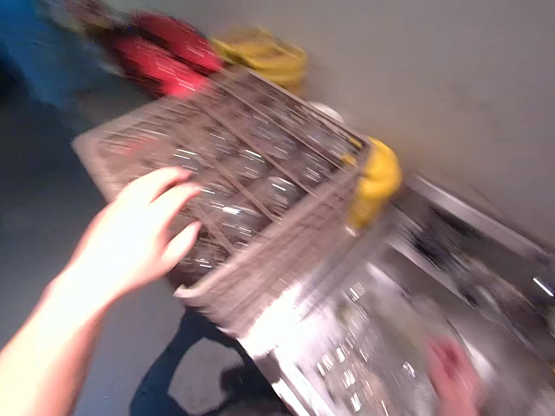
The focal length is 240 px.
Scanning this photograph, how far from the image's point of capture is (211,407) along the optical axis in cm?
131.5

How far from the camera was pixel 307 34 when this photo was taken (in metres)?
0.93

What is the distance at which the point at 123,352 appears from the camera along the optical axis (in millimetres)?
1312

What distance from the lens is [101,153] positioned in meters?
0.55

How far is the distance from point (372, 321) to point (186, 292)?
2.681 ft

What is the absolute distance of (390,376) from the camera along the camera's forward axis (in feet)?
2.71

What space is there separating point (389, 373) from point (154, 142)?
1.07 meters

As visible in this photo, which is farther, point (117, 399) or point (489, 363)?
point (117, 399)

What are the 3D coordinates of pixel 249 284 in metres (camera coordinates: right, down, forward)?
(-0.057, 0.157, 0.484)

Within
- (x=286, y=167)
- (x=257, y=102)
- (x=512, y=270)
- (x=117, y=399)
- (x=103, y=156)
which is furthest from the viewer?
(x=117, y=399)

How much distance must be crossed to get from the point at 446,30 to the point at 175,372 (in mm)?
1908

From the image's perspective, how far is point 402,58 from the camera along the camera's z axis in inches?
28.75

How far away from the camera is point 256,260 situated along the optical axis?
0.42 metres

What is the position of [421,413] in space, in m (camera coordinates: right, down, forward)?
(0.452, 0.648, 0.741)

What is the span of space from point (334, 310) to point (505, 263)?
562 mm

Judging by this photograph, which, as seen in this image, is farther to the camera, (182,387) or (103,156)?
(182,387)

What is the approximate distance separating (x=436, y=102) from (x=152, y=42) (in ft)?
4.72

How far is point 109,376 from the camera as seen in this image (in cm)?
124.6

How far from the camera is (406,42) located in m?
0.71

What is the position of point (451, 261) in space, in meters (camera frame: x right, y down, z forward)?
(0.557, 0.173, 0.755)

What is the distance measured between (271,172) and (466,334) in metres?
0.94

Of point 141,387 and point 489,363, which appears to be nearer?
point 489,363

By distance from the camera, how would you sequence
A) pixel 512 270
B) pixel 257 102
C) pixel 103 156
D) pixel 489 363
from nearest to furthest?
pixel 103 156 < pixel 257 102 < pixel 512 270 < pixel 489 363
